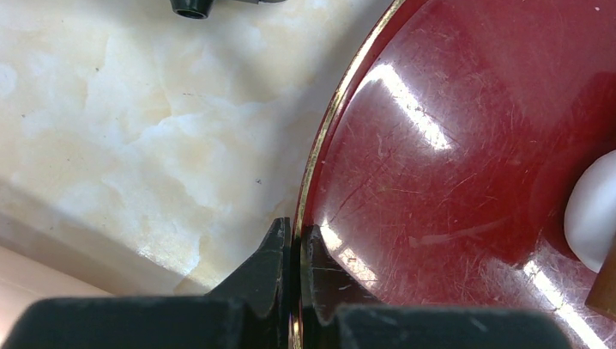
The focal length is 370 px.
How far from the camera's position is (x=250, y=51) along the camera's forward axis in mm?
141

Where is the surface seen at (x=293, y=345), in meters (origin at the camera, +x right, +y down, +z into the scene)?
(-0.004, 0.046, 0.099)

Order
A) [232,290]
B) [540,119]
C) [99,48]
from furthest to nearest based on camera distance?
[540,119] > [99,48] > [232,290]

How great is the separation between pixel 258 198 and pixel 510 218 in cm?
10.9

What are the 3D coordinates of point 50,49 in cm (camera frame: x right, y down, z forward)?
(-9.3, -4.5, 13.0)

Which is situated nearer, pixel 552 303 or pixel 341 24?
pixel 341 24

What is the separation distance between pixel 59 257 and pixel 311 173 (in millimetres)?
105

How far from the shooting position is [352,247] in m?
0.151

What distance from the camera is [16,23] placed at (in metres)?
0.127

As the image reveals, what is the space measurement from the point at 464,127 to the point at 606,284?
8.0 centimetres

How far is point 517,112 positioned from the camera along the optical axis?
156mm

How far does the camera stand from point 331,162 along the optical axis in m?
0.145

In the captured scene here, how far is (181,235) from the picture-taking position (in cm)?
14.8

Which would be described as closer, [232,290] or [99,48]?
[232,290]

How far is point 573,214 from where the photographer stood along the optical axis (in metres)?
0.160

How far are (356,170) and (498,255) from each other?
0.252 ft

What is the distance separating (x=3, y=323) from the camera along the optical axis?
0.111 metres

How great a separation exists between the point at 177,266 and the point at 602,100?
19.2 cm

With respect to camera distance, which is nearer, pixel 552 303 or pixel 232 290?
pixel 232 290

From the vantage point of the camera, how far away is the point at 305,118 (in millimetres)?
149

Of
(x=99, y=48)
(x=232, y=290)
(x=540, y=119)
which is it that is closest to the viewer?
(x=232, y=290)

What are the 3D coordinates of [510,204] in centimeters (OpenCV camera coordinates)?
(8.7, 1.3, 16.1)

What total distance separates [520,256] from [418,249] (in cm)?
4.9
